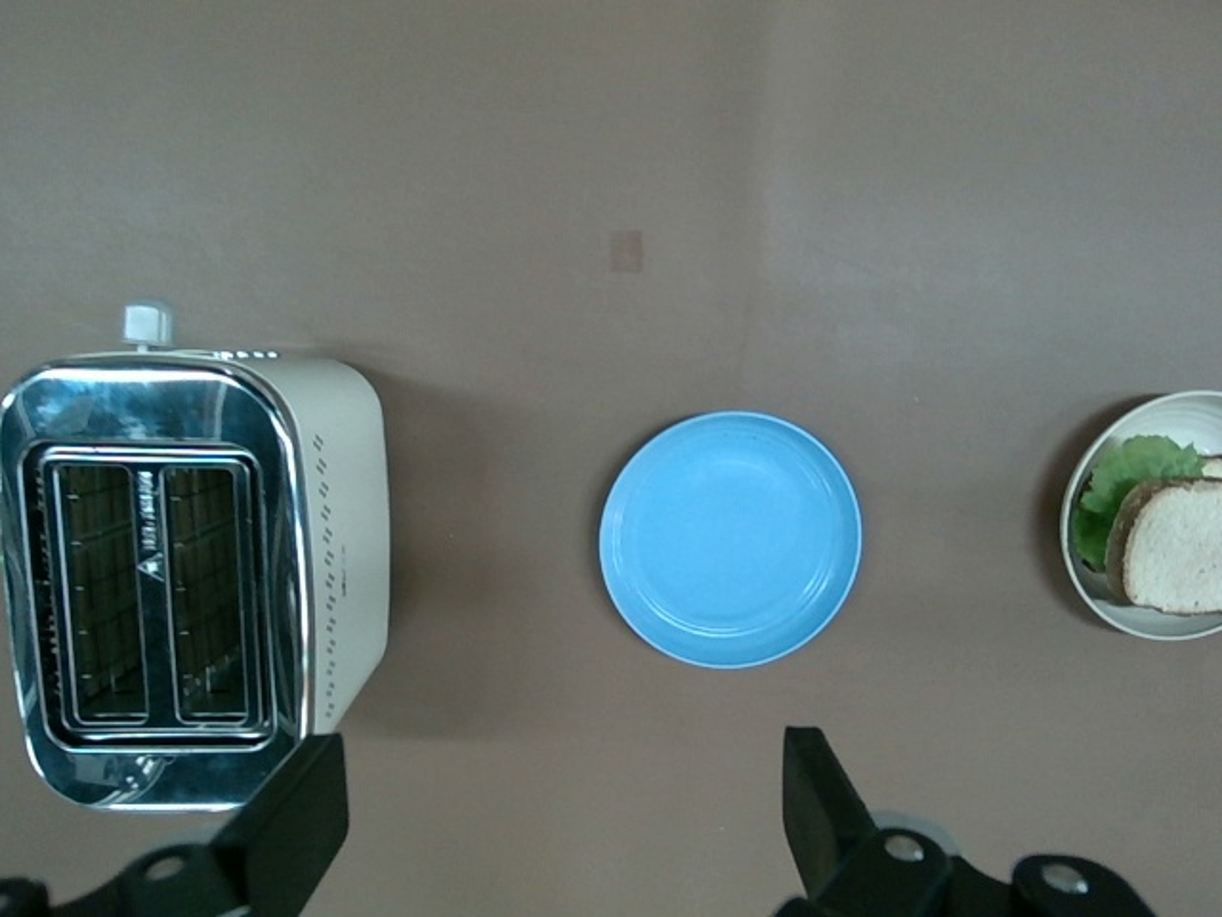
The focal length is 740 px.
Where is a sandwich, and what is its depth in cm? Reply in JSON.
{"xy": [1173, 545], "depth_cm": 53.3}
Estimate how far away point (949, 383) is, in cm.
56.8
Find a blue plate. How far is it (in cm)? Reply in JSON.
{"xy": [730, 537], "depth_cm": 57.1}
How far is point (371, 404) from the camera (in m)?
0.518
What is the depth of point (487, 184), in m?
0.531
